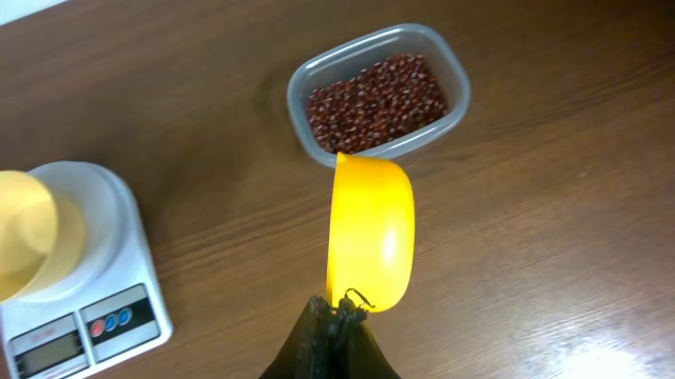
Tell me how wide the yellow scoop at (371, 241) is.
26 mm
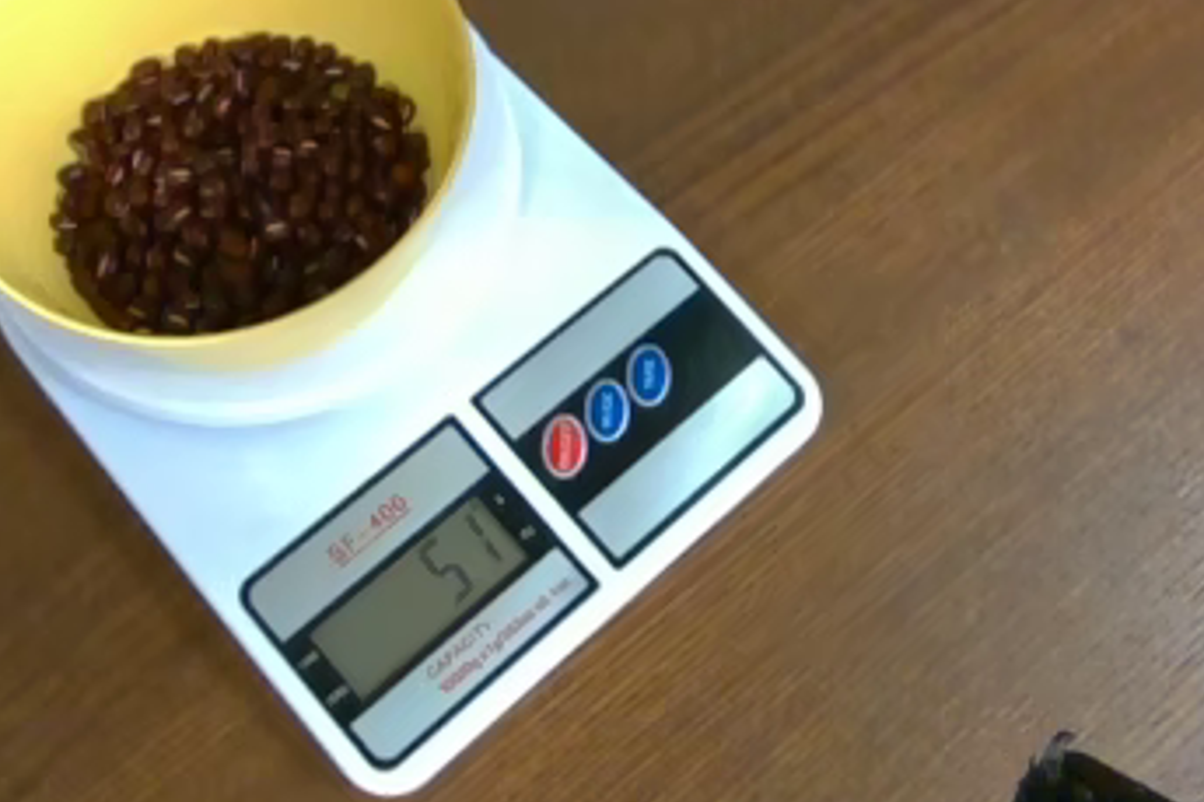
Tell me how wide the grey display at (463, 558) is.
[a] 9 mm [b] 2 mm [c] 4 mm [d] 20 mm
[d] 20 mm
